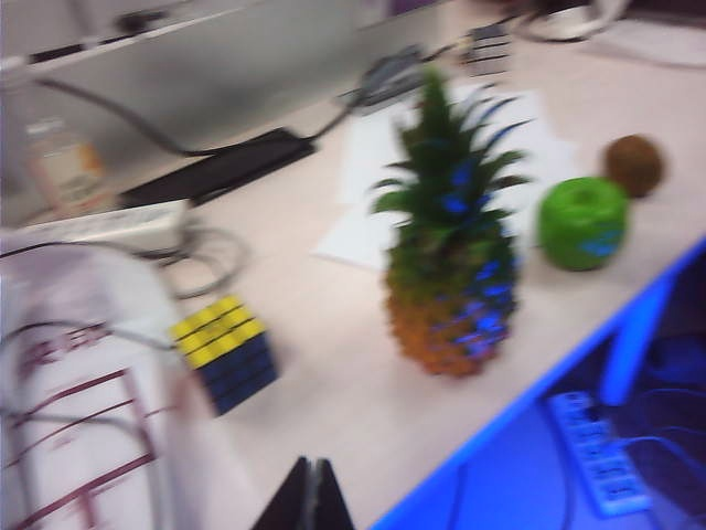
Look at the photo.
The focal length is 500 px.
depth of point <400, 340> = 38.6cm
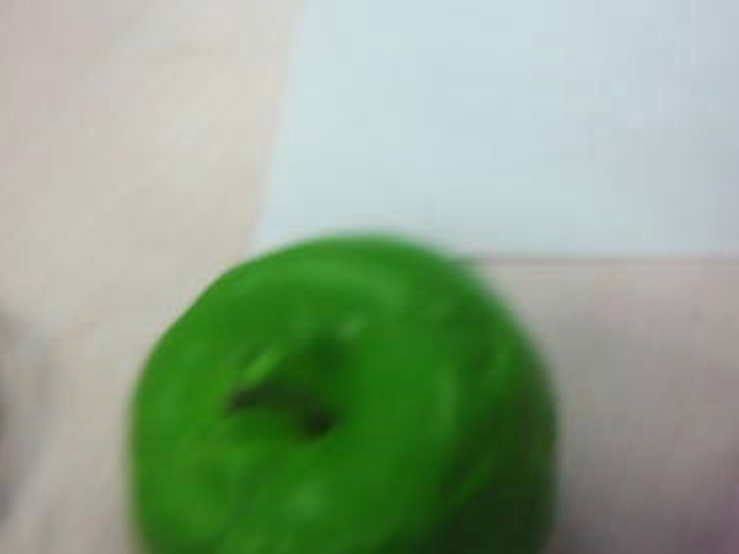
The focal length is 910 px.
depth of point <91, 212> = 26.7cm
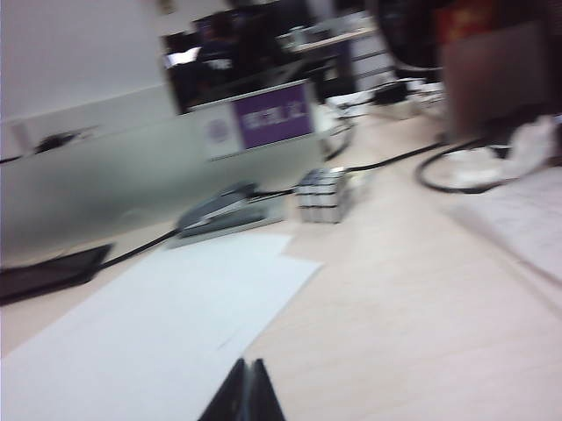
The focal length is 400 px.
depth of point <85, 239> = 70.6cm
